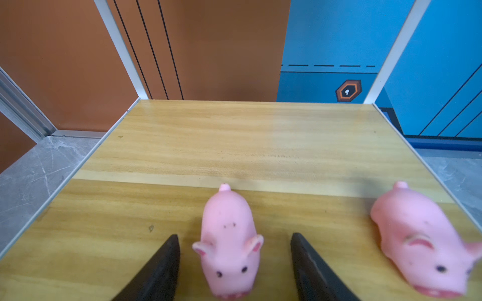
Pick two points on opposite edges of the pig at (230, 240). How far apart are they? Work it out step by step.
Actual span ≈ 2.9 cm
Edges: (199, 254), (255, 230)
Span in pixels = sqrt((255 - 199)^2 + (254 - 230)^2) = 61 px
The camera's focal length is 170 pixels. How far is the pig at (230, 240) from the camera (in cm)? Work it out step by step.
Distance = focal length * actual span / span in pixels = 170 * 2.9 / 61 = 8.1 cm
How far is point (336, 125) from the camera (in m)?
0.18
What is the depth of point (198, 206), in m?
0.12
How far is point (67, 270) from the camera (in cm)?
9.6
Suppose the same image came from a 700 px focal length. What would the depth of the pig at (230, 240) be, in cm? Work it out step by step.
Distance = focal length * actual span / span in pixels = 700 * 2.9 / 61 = 33.3 cm
